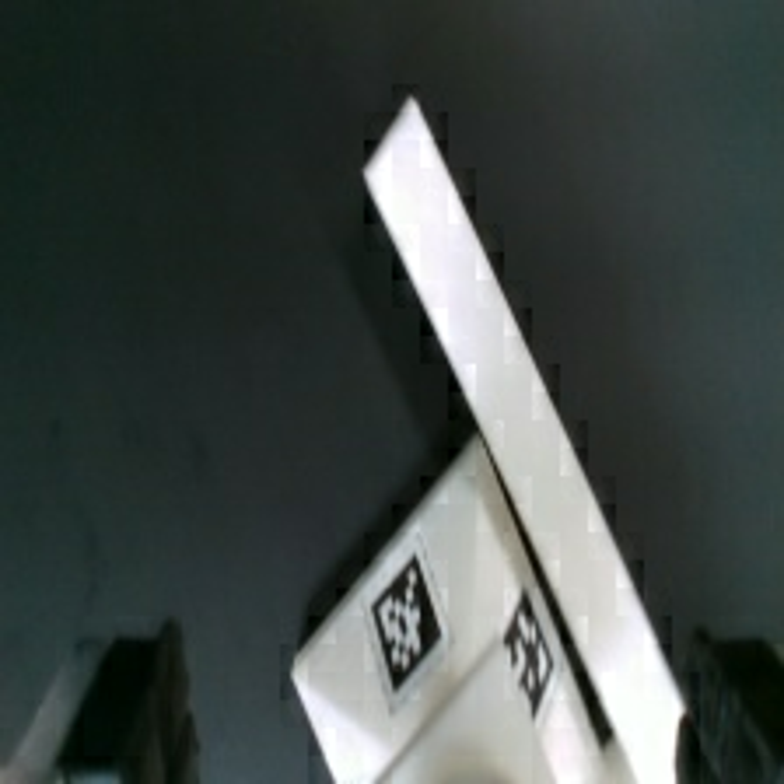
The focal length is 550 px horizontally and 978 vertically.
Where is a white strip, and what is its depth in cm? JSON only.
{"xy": [418, 201], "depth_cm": 17.4}
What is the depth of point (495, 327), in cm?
17.7
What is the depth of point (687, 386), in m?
0.211
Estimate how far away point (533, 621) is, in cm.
20.0
